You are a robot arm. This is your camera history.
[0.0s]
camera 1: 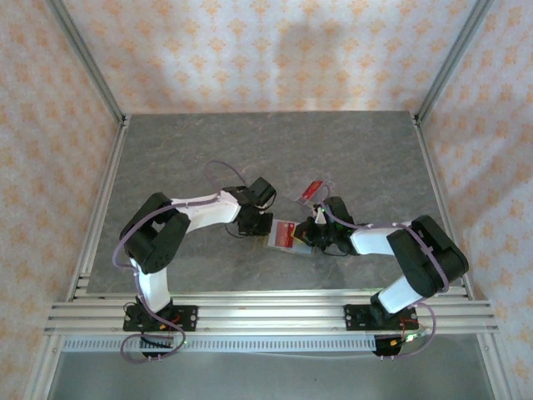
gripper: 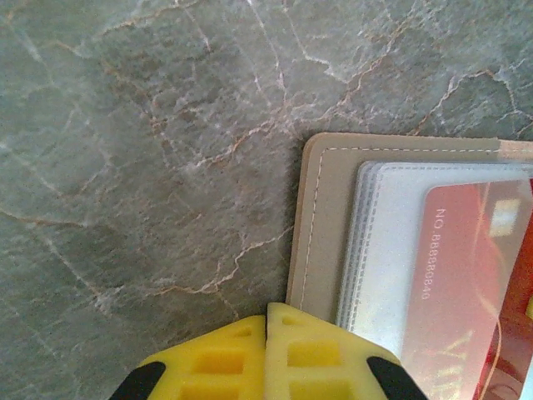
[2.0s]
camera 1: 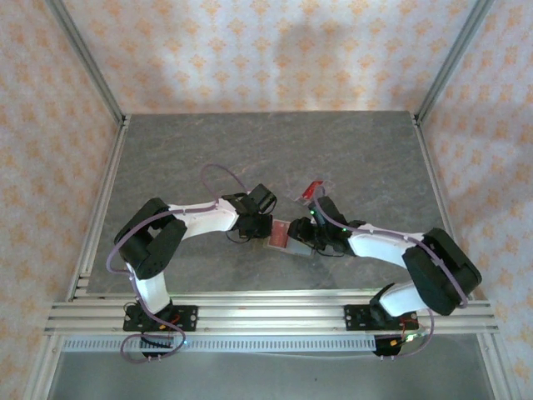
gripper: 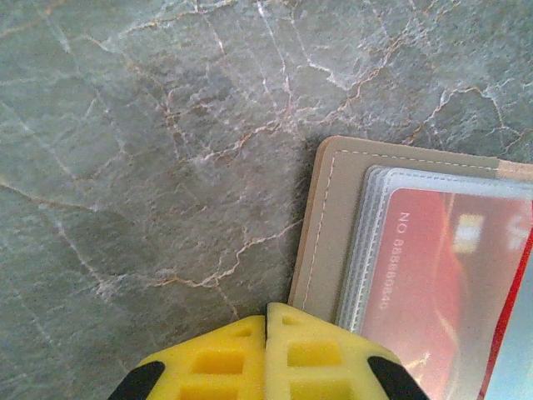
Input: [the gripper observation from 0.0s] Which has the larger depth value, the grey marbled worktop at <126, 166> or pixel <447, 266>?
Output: pixel <447, 266>
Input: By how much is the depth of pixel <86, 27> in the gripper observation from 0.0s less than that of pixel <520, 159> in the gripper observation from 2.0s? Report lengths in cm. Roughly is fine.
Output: 4
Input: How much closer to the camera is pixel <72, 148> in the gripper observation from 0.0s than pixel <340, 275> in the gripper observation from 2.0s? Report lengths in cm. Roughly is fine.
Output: 2
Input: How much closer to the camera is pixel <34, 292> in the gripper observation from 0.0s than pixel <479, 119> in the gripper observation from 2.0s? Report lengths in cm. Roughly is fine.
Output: 2
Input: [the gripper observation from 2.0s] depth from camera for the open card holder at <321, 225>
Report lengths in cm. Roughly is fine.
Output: 8
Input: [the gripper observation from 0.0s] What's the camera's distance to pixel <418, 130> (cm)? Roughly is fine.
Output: 9
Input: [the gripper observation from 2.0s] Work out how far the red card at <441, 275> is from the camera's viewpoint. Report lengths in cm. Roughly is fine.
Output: 9
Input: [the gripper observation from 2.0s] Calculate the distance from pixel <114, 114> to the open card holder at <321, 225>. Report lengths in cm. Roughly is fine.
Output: 6
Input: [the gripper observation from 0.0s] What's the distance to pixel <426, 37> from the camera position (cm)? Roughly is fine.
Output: 8
